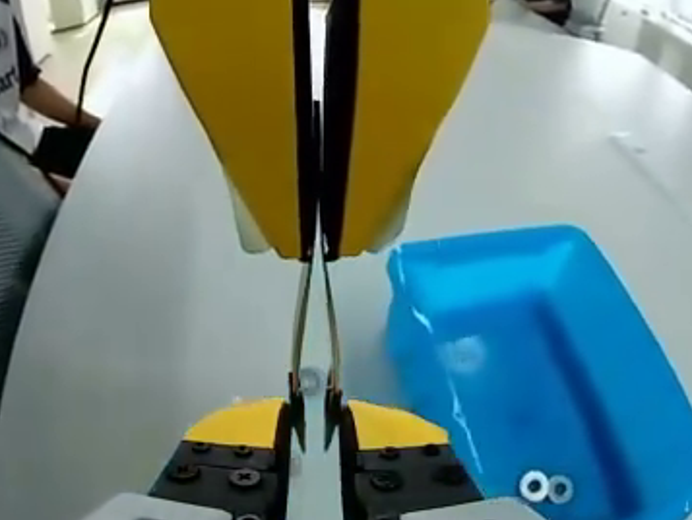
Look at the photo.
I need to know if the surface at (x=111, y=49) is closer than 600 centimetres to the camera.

Yes

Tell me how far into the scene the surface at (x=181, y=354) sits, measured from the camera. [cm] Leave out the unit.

19.4

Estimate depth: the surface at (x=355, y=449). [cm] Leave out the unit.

8.3

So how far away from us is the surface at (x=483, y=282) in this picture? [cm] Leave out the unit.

21.2

